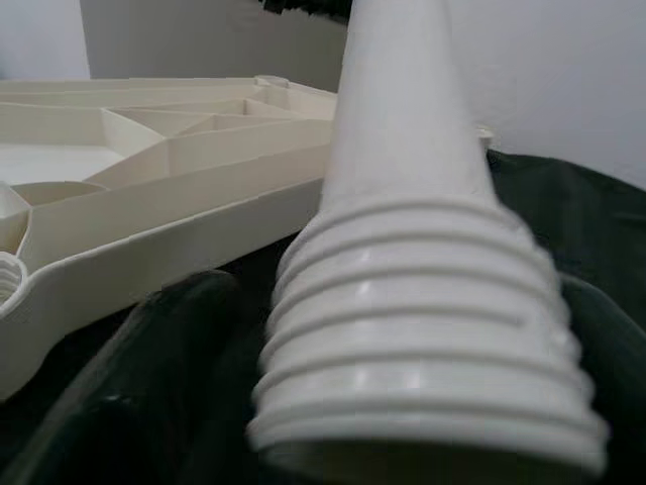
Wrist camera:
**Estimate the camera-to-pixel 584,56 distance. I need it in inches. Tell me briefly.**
Seen from the camera, pixel 584,56 lies at a depth of 18.0 in.

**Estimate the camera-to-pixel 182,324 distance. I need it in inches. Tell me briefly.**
Seen from the camera, pixel 182,324 lies at a depth of 2.8 in.

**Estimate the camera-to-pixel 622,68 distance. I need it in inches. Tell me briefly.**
Seen from the camera, pixel 622,68 lies at a depth of 17.4 in.

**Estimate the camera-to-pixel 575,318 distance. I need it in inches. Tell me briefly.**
Seen from the camera, pixel 575,318 lies at a depth of 2.7 in.

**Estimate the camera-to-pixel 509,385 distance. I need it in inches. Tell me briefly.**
Seen from the camera, pixel 509,385 lies at a depth of 2.1 in.

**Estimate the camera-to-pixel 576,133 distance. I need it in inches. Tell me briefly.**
Seen from the camera, pixel 576,133 lies at a depth of 18.8 in.

